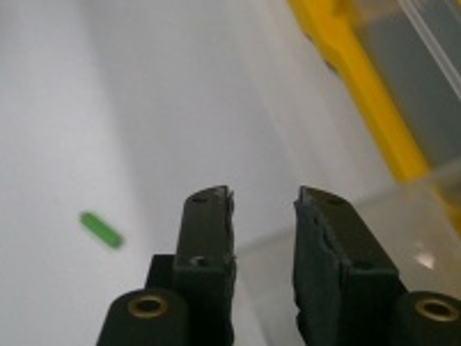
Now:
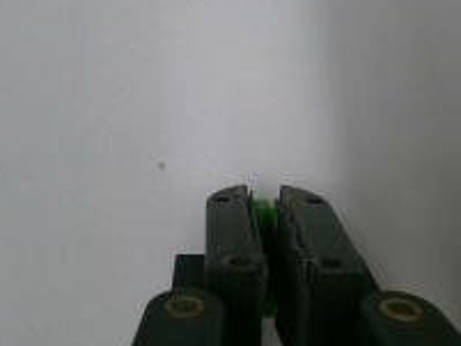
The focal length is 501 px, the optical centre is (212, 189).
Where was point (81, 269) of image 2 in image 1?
[23, 248]
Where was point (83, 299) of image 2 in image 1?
[26, 260]
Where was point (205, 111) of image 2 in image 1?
[71, 172]
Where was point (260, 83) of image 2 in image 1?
[93, 156]
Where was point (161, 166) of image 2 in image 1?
[55, 198]
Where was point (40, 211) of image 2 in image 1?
[2, 228]
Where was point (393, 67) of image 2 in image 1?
[148, 138]
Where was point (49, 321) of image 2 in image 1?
[11, 274]
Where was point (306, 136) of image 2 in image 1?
[115, 173]
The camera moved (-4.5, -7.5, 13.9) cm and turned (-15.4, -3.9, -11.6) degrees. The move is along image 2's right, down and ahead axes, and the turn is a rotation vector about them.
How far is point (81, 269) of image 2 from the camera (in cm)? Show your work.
Same point in image 1: (23, 248)
Lens distortion: small
Without the rotation = (23, 248) rotated by (15.4, 3.9, 11.6) degrees = (64, 78)
Disparity in y = 78 - 269 = -191 px
Pixels from centre = 78 - 189 = -111 px
Depth = (focal length * move down - pixels from centre * move ahead) / disparity = (501 * (-7.5) - (-111) * 13.9) / (-191) = (-3757.5 - (-1542.9)) / (-191) = -2214.6 / (-191) = 11.6 cm
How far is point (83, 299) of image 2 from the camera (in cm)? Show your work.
Same point in image 1: (26, 260)
Lens distortion: small
Without the rotation = (26, 260) rotated by (15.4, 3.9, 11.6) degrees = (66, 90)
Disparity in y = 90 - 299 = -209 px
Pixels from centre = 90 - 189 = -99 px
Depth = (focal length * move down - pixels from centre * move ahead) / disparity = (501 * (-7.5) - (-99) * 13.9) / (-209) = (-3757.5 - (-1376.1)) / (-209) = -2381.4 / (-209) = 11.4 cm
